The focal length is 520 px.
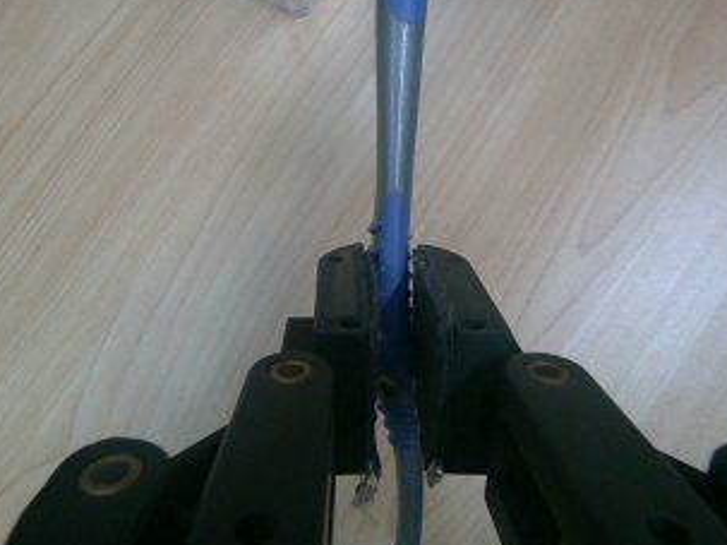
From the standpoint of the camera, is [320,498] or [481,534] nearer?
[320,498]

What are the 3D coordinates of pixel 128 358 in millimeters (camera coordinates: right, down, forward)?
(-91, 33, 196)

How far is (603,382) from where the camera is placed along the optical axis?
179mm

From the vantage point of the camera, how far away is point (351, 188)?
0.20 meters

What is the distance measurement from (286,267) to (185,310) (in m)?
0.04

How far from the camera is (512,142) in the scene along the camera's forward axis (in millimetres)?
194

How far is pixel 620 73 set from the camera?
194mm

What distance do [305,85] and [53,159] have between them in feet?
0.36

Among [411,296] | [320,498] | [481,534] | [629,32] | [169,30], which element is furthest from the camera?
[169,30]

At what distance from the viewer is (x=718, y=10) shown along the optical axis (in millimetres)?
194

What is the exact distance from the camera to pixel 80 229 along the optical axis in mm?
206

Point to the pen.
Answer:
(397, 142)

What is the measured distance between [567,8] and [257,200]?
0.452ft

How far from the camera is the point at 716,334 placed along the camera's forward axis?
0.582 ft

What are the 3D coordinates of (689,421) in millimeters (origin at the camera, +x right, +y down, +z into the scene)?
(107, 49, 174)

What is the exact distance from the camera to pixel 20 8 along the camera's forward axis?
225mm

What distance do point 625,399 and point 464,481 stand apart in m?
0.06

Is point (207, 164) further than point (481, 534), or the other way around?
point (207, 164)
